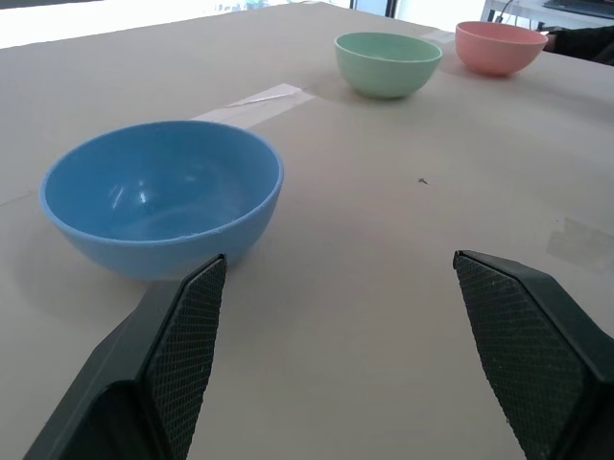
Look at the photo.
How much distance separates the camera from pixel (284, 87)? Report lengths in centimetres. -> 48.7 centimetres
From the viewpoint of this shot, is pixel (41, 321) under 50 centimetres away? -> yes
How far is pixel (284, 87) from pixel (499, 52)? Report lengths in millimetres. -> 301 millimetres
